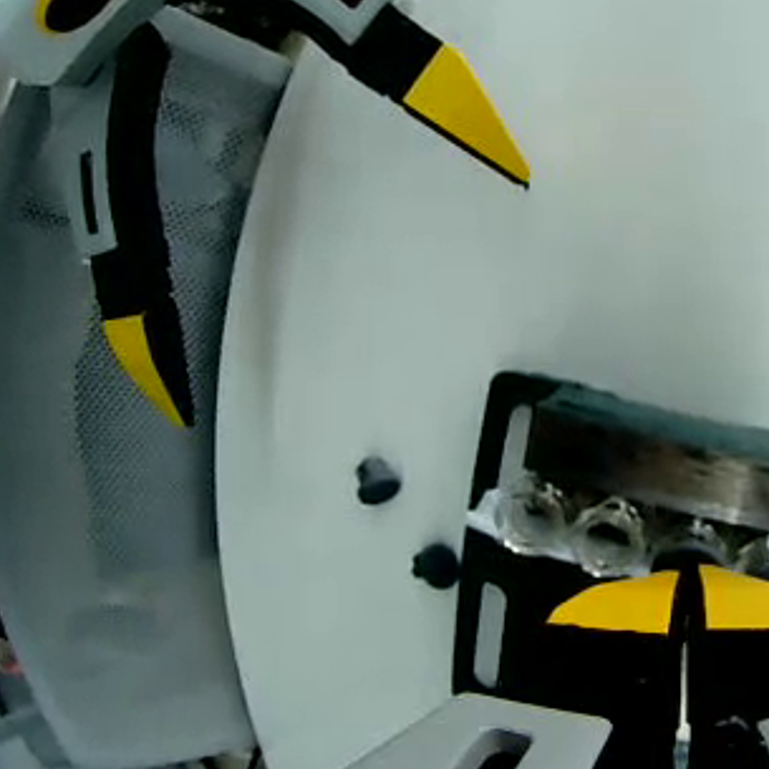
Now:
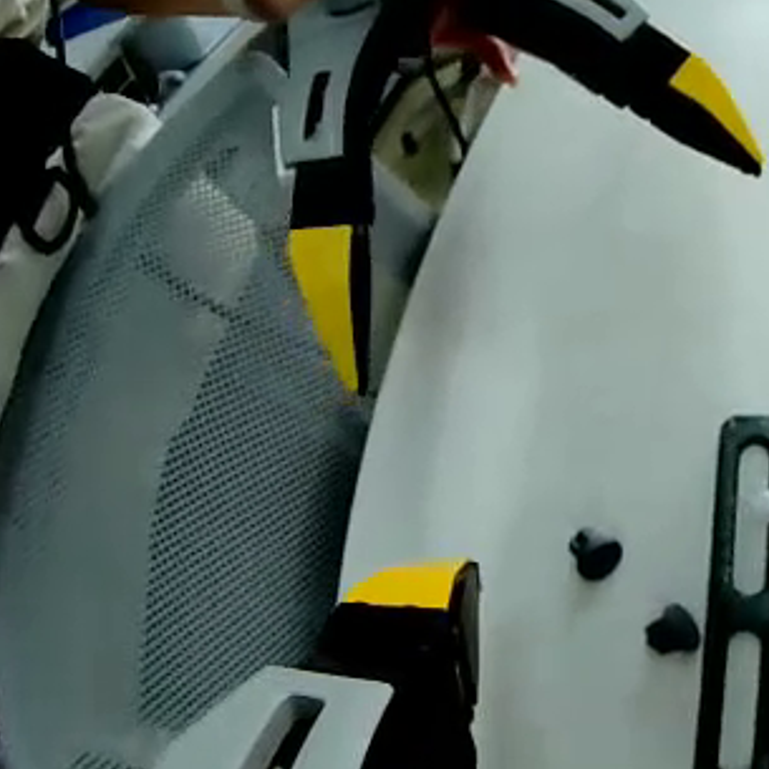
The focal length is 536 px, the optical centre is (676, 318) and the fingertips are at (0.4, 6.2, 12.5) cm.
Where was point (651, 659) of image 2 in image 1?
[418, 584]
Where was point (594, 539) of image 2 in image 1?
[374, 474]
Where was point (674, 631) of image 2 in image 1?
[429, 572]
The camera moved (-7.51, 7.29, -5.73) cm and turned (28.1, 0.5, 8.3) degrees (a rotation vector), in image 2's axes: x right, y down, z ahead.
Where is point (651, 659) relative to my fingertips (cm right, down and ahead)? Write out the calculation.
Match in image 1: (418, 584)
Lens distortion: too large to triangulate
Depth ≈ 16.5 cm
Right of the camera ≈ -0.9 cm
Down from the camera ≈ 12.3 cm
Offset = (right, down, depth) − fingertips = (-0.9, 12.3, 16.5) − (0.4, 6.2, 12.5) = (-1.3, 6.1, 4.0) cm
Between the fingers? no
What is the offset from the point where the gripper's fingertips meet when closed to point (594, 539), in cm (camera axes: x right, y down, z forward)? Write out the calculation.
Match in image 1: (374, 474)
Lens distortion: too large to triangulate
Depth ≈ 18.0 cm
Right of the camera ≈ -3.0 cm
Down from the camera ≈ 8.0 cm
Offset = (right, down, depth) − fingertips = (-3.0, 8.0, 18.0) − (0.4, 6.2, 12.5) = (-3.4, 1.8, 5.5) cm
Between the fingers? no
